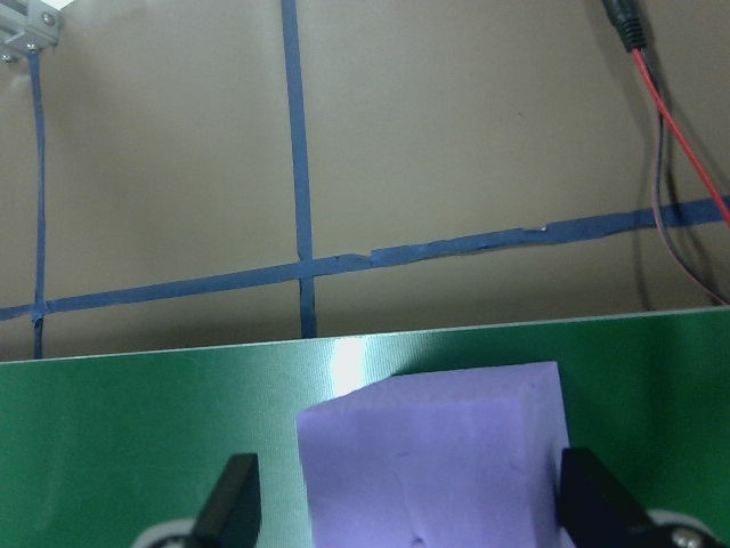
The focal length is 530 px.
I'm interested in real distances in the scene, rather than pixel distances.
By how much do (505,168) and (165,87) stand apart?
24.8cm

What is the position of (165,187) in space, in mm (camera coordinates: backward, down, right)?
(-359, -58, -139)

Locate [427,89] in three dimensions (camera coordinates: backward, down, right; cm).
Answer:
(-27.9, -9.7, 3.0)

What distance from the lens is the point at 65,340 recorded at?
0.394 metres

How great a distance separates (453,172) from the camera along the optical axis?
269 mm

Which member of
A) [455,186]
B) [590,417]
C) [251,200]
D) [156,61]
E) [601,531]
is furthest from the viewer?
[156,61]

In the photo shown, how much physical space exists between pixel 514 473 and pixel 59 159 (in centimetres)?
42.1

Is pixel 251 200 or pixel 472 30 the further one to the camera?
pixel 251 200

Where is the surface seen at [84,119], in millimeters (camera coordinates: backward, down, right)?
(-405, -118, -219)

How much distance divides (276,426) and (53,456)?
14.3 cm

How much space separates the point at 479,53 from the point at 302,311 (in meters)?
0.167

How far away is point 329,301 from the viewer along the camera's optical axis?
295mm

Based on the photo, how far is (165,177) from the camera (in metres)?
0.360

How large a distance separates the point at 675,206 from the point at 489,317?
93 mm

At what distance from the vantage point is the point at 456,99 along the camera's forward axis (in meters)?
0.271

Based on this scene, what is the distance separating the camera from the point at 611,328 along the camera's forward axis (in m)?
0.167

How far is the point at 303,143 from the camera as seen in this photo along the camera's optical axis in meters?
0.312

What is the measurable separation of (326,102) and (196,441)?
0.196m

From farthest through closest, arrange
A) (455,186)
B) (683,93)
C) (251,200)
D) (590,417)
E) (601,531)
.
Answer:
(251,200) → (455,186) → (683,93) → (590,417) → (601,531)

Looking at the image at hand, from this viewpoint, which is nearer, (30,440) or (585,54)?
(585,54)

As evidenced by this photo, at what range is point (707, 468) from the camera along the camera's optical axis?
0.508 ft

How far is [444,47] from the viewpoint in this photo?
0.277 meters
